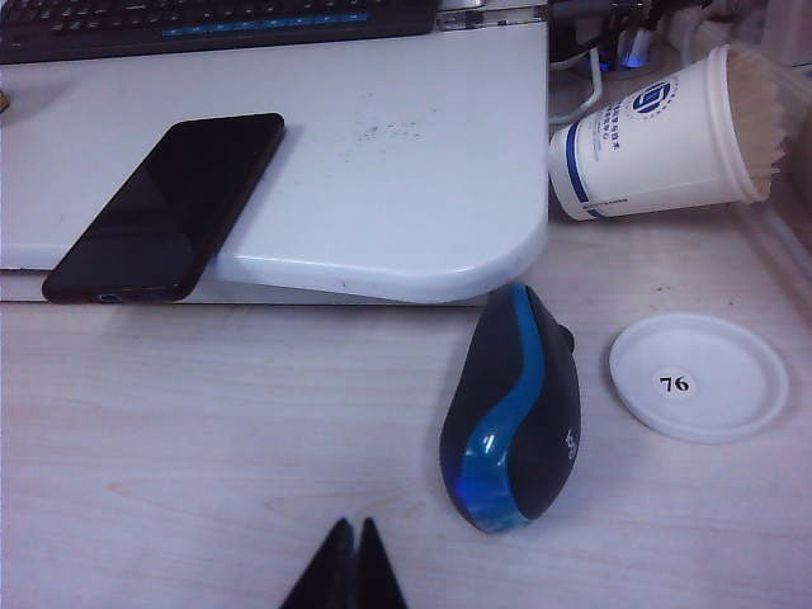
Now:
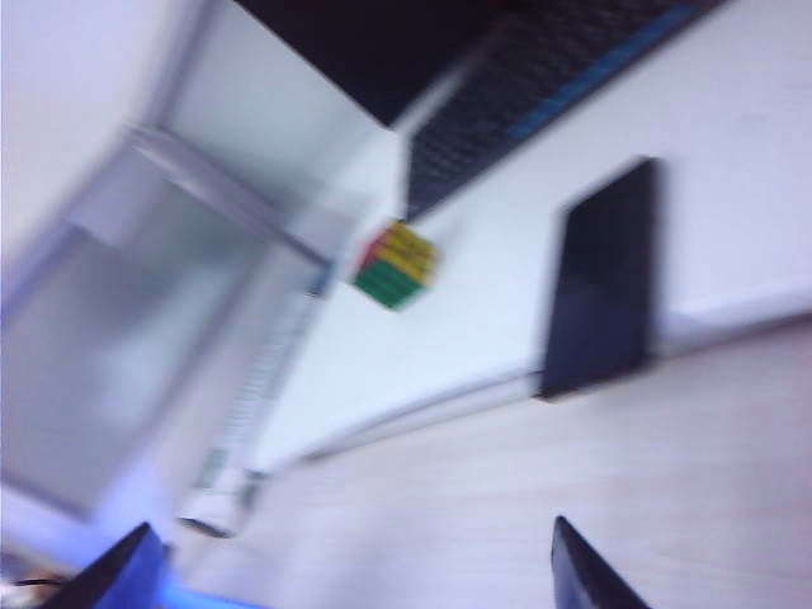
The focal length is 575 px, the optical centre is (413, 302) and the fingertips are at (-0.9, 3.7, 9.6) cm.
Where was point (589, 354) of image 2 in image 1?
[129, 267]
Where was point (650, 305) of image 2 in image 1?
[222, 245]
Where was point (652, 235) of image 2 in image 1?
[253, 188]
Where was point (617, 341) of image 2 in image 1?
[165, 264]
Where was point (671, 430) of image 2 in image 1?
[186, 373]
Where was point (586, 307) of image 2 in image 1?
[146, 221]
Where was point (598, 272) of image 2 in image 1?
[178, 192]
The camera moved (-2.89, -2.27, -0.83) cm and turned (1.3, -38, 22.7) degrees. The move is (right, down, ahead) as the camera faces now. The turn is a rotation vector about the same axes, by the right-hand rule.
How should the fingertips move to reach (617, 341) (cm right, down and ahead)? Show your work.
In image 1: (165, 264)
Lens distortion: small
Corrected for the turn = (165, 264) rotated by (-1.3, 38, -22.7) degrees = (561, 298)
Disparity in x = 561 - 617 = -56 px
Pixels from centre = 561 - 413 = 148 px
Depth = (focal length * move right - pixels from centre * move ahead) / disparity = (575 * (-2.89) - 148 * (-0.83)) / (-56) = (-1661.75 - (-122.84)) / (-56) = -1538.91 / (-56) = 27.5 cm
Right of the camera = (x - centre x) * depth / focal length = (617 - 413) * 27.5 / 575 = 9.8 cm
Down from the camera = (y - centre y) * depth / focal length = (341 - 302) * 27.5 / 575 = 1.9 cm
Offset = (right, down, depth) - fingertips = (9.8, 1.9, 27.5) - (-0.9, 3.7, 9.6) = (10.7, -1.8, 17.9) cm
Between the fingers? no
